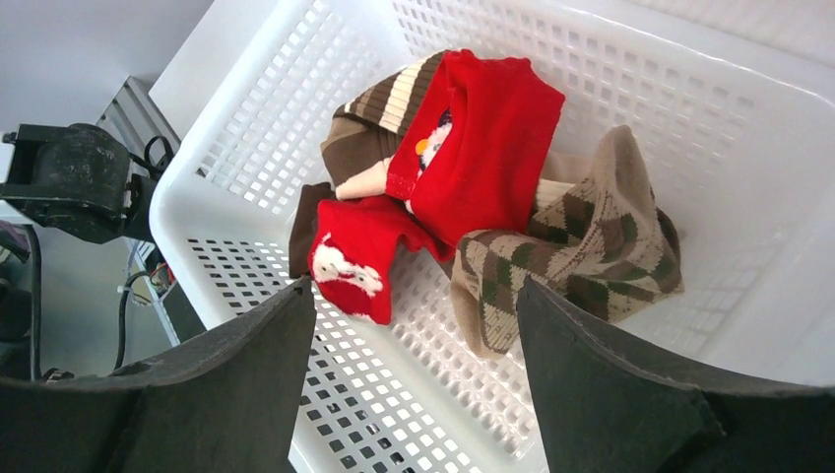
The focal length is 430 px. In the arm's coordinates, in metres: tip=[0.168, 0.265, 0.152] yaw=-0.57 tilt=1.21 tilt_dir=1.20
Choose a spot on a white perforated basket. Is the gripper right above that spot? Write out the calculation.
White perforated basket: at (747, 118)
Where the gripper would land: (484, 305)
Gap right in the image ≈ 0.120 m
Gap up in the image ≈ 0.071 m
Image right, in the arm's axes = (cos(yaw), sin(yaw)) = (cos(-0.57), sin(-0.57)) = (0.842, -0.540)
Image up, in the arm's axes = (-sin(yaw), cos(yaw)) = (0.540, 0.842)
Move = gap right × image right + gap up × image up = 0.120 × (0.842, -0.540) + 0.071 × (0.540, 0.842) = (0.139, -0.005) m
Target = tip + move = (0.168, 0.265) + (0.139, -0.005) = (0.307, 0.260) m
Length of the move = √(0.139² + (-0.005)²) = 0.139 m
Lined up (within 0.02 m)? 0.139 ≥ 0.02, so no
